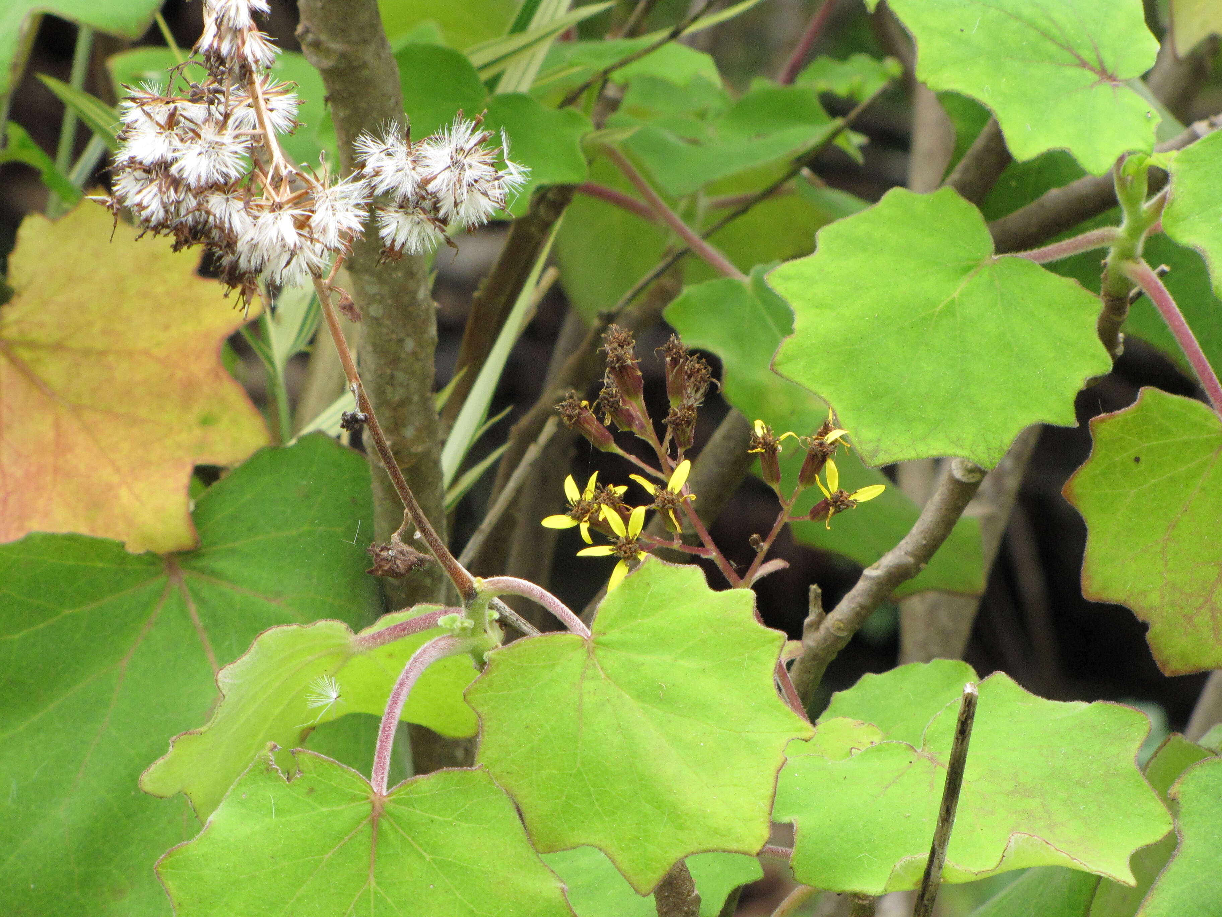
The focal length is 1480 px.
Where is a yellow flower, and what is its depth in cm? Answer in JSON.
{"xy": [621, 543], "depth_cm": 38.9}
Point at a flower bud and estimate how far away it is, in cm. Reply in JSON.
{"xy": [623, 364], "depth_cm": 39.3}
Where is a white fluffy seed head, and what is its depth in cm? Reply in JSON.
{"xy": [210, 157], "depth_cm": 32.2}
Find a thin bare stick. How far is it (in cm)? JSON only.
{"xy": [388, 456], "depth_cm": 32.9}
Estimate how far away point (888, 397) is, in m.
0.384
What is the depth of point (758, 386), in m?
0.496
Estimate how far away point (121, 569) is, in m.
0.454
